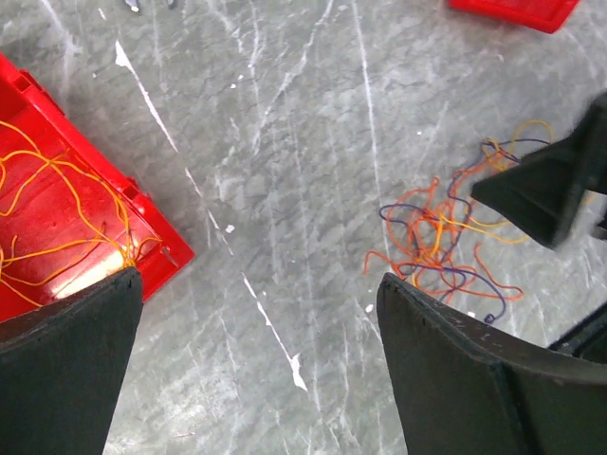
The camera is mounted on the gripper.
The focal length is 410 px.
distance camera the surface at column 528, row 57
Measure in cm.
44.4
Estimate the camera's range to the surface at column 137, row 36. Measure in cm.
32.5
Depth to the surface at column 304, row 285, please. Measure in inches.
13.9
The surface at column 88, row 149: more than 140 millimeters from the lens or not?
yes
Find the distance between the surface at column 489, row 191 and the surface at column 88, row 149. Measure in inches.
11.1
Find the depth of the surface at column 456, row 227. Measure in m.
0.403
